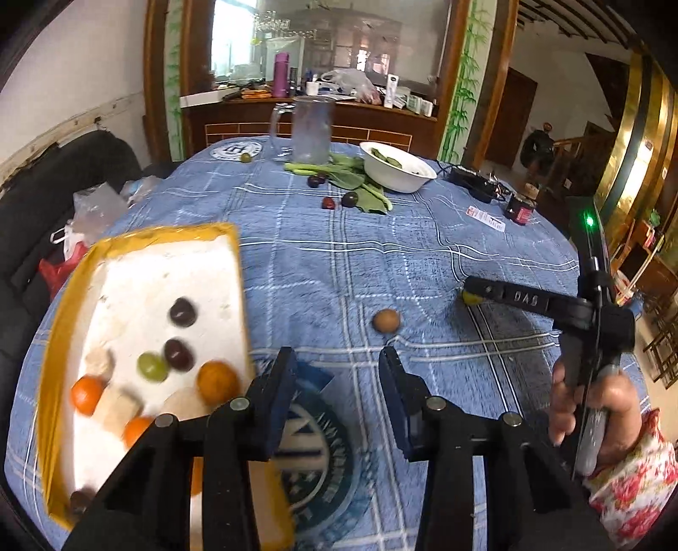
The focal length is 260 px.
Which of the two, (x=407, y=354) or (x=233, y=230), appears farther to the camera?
(x=233, y=230)

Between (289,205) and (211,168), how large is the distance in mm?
236

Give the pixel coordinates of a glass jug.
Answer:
[312, 131]

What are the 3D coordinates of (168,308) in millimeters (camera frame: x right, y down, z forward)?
(-166, 22, 216)

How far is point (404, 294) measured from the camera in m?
0.270

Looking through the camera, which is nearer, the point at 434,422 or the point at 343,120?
the point at 434,422

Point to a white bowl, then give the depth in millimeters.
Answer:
(398, 172), 389 millimeters

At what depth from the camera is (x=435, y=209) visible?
417mm

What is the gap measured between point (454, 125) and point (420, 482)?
1444 millimetres

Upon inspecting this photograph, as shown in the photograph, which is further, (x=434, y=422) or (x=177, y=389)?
(x=177, y=389)

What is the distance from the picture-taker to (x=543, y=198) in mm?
2371

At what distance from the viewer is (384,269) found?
286mm

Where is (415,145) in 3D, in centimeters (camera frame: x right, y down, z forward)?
(35.5, -64.6, 103.8)

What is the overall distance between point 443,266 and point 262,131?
1.052 meters

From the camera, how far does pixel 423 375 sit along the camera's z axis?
0.204 meters

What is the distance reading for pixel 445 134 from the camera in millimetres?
1108

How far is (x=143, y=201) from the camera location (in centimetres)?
33.9

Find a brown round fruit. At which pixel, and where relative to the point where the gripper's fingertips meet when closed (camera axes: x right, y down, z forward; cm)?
[387,320], offset (4.2, -0.5, 8.9)

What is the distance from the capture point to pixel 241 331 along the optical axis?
0.700 feet

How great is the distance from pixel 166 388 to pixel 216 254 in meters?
0.160

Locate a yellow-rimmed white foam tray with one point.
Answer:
[67, 297]
